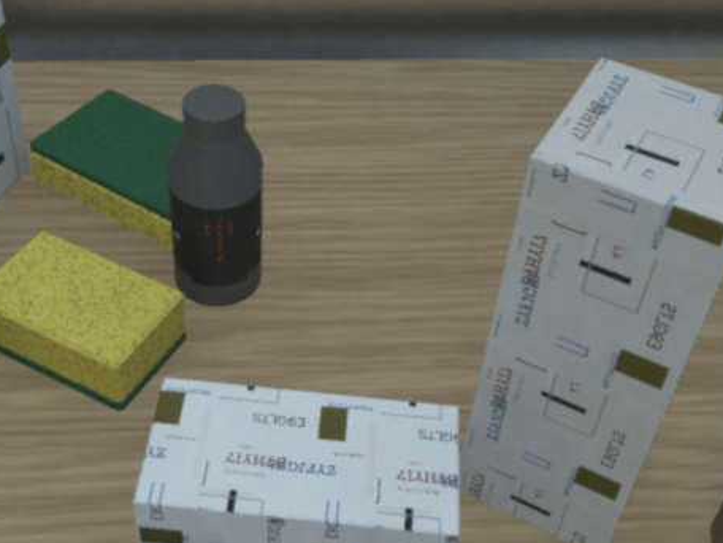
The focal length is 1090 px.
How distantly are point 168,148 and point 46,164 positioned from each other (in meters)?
0.071

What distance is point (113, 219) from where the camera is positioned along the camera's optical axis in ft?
2.041

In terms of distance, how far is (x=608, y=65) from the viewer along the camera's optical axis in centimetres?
41.6

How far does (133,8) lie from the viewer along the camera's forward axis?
0.751 meters

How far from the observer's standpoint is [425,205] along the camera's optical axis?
0.651 metres

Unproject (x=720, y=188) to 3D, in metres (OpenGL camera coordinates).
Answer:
(0.118, 0.027, -0.367)

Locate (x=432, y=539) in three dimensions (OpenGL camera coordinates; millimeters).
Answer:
(26, -98, -401)

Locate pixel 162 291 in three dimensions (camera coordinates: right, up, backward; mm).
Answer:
(-98, -10, -536)

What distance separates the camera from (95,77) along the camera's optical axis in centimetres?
72.3

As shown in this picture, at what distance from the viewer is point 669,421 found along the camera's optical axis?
546 mm

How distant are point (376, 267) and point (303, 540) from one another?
229mm

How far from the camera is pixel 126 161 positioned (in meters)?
0.617

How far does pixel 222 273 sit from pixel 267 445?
0.527 ft

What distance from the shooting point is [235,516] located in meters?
0.400

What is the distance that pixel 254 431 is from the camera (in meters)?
0.425
